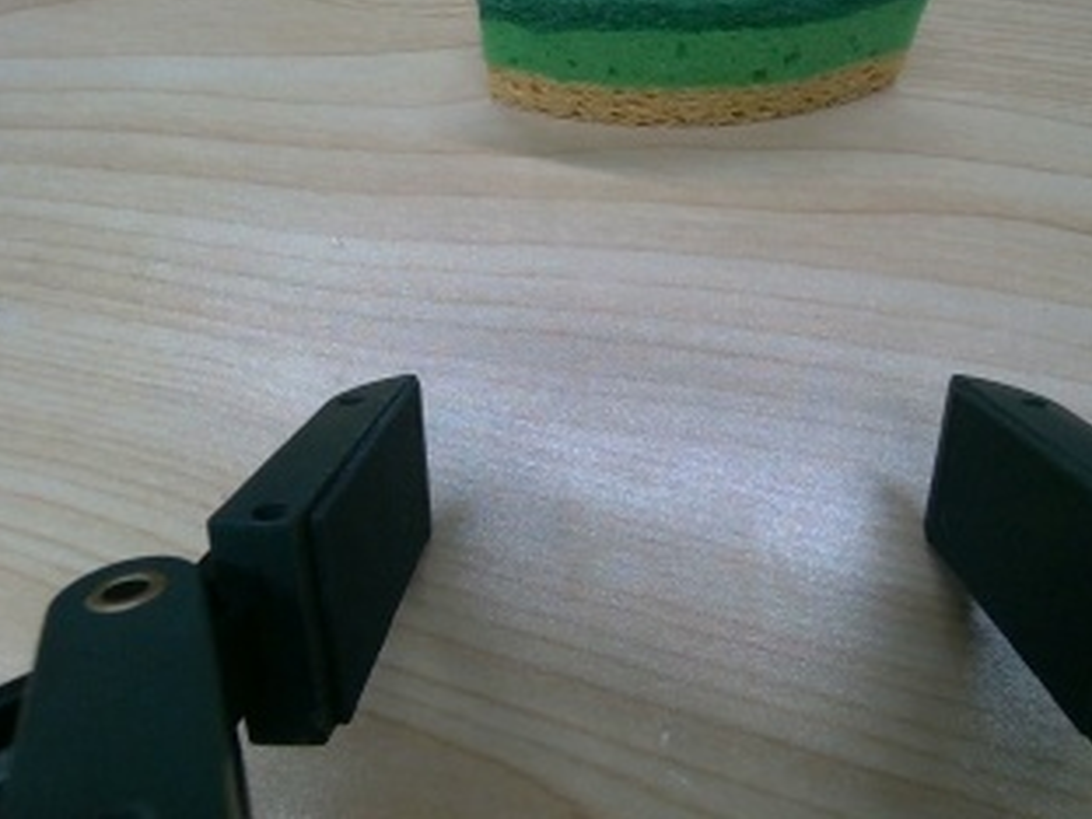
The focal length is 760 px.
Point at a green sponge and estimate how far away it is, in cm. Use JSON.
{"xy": [705, 43], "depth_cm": 12.7}
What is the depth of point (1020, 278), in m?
0.130
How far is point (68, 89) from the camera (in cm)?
15.0
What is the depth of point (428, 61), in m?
0.153
